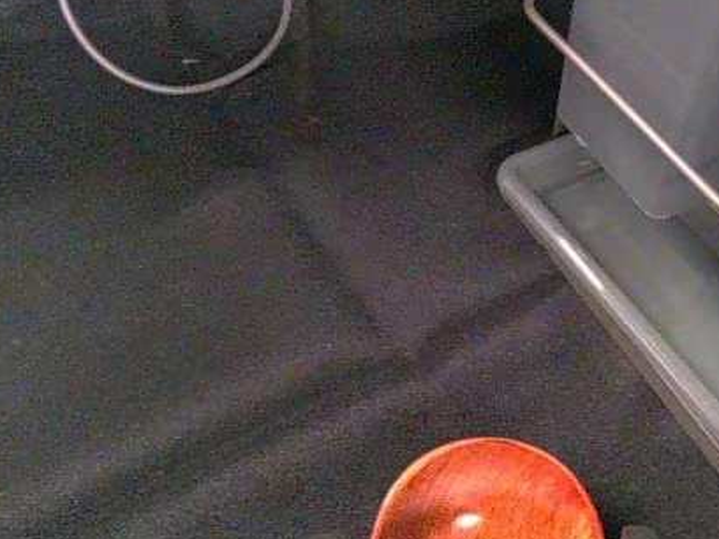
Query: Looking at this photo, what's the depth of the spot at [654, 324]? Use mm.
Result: The depth is 226 millimetres.
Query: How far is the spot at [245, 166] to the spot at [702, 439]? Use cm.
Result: Close to 19.9 centimetres.
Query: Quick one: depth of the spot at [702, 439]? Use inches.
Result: Looks like 8.1 inches.
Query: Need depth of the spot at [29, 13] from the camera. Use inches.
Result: Around 14.1 inches.
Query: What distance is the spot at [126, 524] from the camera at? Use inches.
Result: It's about 8.2 inches away.
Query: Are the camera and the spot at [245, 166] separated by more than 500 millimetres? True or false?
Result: False.
